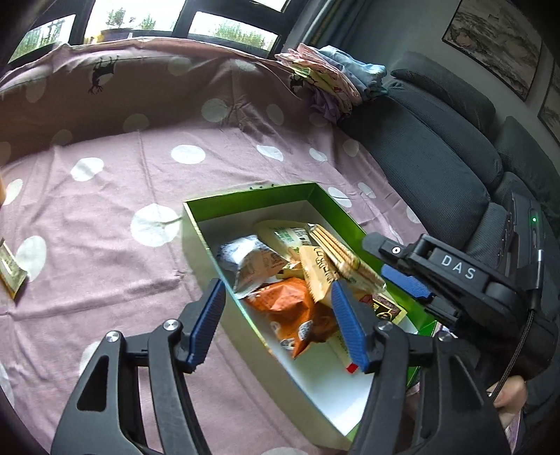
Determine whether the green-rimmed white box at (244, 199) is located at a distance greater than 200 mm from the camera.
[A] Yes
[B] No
[A] Yes

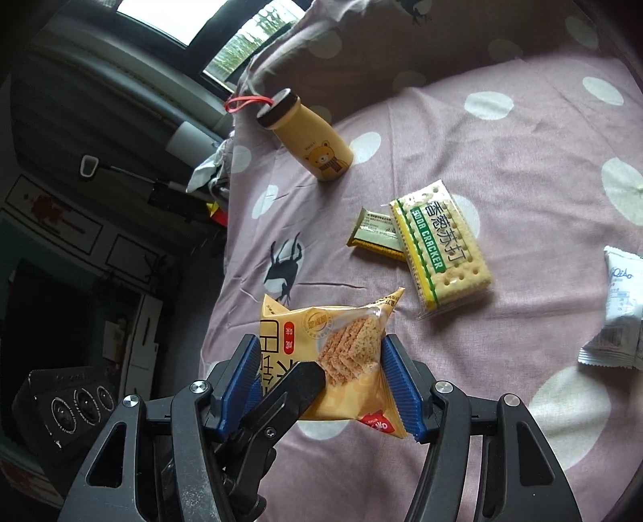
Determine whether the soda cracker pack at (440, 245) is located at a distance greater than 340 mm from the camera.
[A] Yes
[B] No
[B] No

